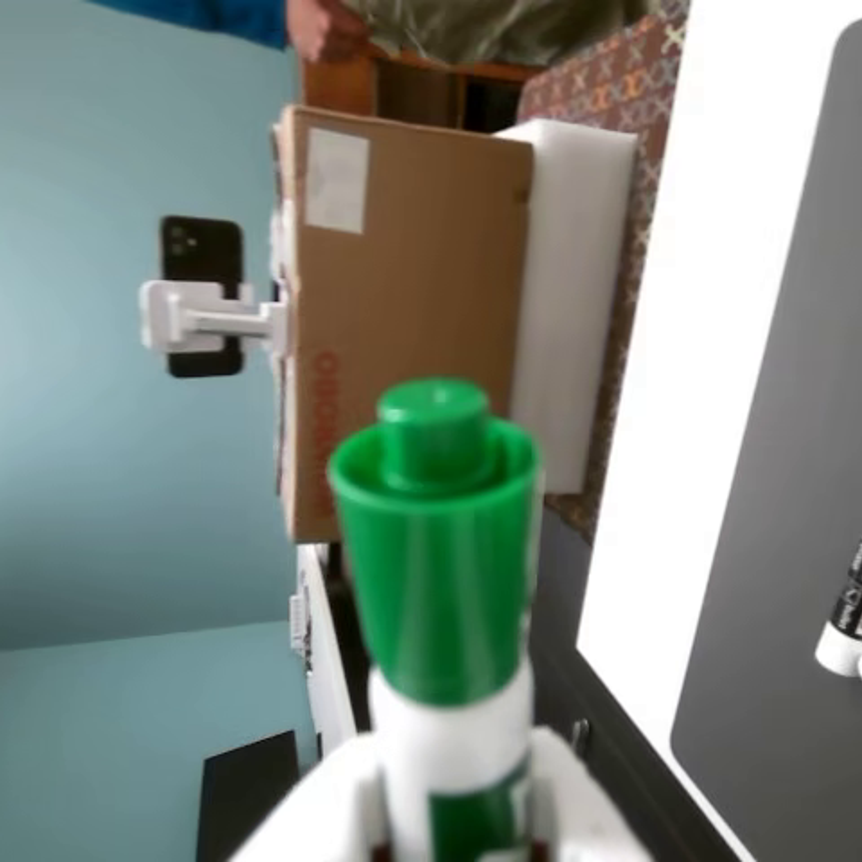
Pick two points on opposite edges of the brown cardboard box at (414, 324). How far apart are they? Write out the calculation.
Physical size: about 23.9 cm
Edge pixels: (291, 324), (516, 324)
Size in the image = 516 - 291 = 225 px
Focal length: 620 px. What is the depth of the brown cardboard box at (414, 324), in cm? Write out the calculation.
Depth = focal length * physical size / size in the image = 620 * 23.9 / 225 = 65.9 cm
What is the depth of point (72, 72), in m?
2.224
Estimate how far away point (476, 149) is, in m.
0.619
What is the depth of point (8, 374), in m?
2.530
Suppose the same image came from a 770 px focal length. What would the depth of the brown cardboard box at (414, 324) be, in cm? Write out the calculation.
Depth = focal length * physical size / size in the image = 770 * 23.9 / 225 = 81.8 cm
